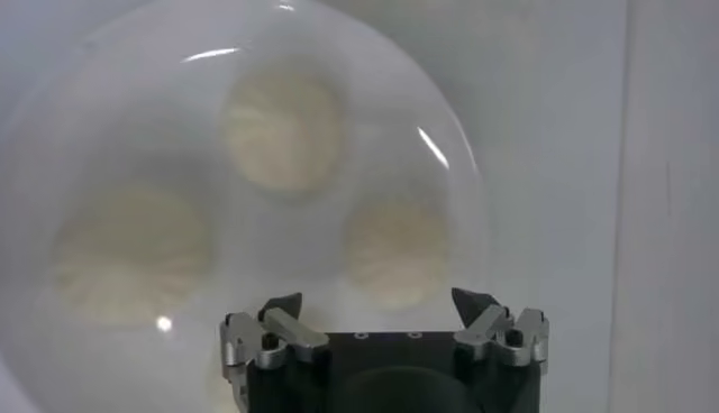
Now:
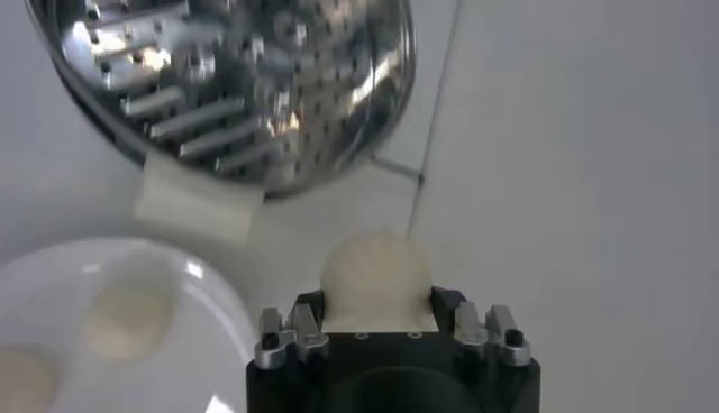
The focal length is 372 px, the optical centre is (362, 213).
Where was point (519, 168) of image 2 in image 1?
out of view
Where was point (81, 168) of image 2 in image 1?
out of view
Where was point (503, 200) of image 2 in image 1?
out of view
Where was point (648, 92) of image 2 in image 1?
out of view
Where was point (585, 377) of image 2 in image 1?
out of view
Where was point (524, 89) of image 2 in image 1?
out of view
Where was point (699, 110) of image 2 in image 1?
out of view
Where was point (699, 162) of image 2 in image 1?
out of view
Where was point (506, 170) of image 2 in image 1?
out of view
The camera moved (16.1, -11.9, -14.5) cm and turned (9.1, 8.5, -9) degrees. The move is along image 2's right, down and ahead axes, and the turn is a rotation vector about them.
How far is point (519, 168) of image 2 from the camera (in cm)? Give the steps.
Match in image 1: out of view, so can't triangulate
Depth by eye ~ 69.6 cm
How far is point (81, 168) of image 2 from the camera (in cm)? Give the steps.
Match in image 1: out of view, so can't triangulate
Depth by eye ~ 38.8 cm
